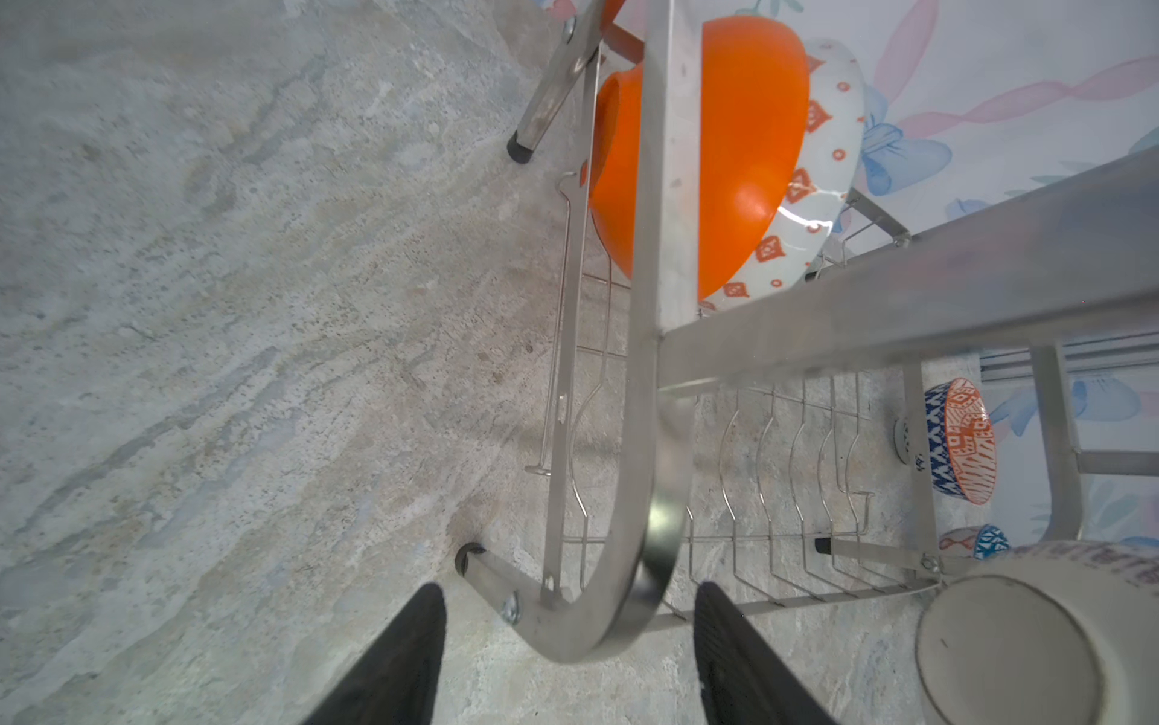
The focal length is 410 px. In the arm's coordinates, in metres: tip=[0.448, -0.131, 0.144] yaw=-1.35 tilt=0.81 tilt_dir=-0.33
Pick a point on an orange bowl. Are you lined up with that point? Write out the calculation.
Orange bowl: pixel (754, 79)
Where the gripper would land if it went straight down: (442, 528)
Gap right in the picture: about 0.068 m
Gap up in the picture: about 0.154 m
Picture right, in the arm's axes = (cos(yaw), sin(yaw)) = (cos(-1.35), sin(-1.35)) = (0.219, -0.976)
Picture up, in the arm's axes = (-sin(yaw), cos(yaw)) = (0.976, 0.219)
Move = gap right * picture right + gap up * picture up = 0.068 * (0.219, -0.976) + 0.154 * (0.976, 0.219) = (0.165, -0.033) m
Goal = tip + move = (0.448, -0.131) + (0.165, -0.033) = (0.613, -0.164) m
Length of the move = sqrt(0.165^2 + (-0.033)^2) = 0.168 m
Lined up (within 0.02 m)? 0.168 >= 0.02, so no
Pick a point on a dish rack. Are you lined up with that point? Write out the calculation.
Dish rack: pixel (762, 373)
Where the gripper would land if it went straight down: (442, 528)
Gap right in the picture: about 0.014 m
Gap up in the picture: about 0.045 m
Picture right, in the arm's axes = (cos(yaw), sin(yaw)) = (cos(-1.35), sin(-1.35)) = (0.219, -0.976)
Picture up, in the arm's axes = (-sin(yaw), cos(yaw)) = (0.976, 0.219)
Move = gap right * picture right + gap up * picture up = 0.014 * (0.219, -0.976) + 0.045 * (0.976, 0.219) = (0.047, -0.004) m
Goal = tip + move = (0.448, -0.131) + (0.047, -0.004) = (0.495, -0.135) m
Length of the move = sqrt(0.047^2 + (-0.004)^2) = 0.047 m
Lined up (within 0.02 m)? 0.047 >= 0.02, so no
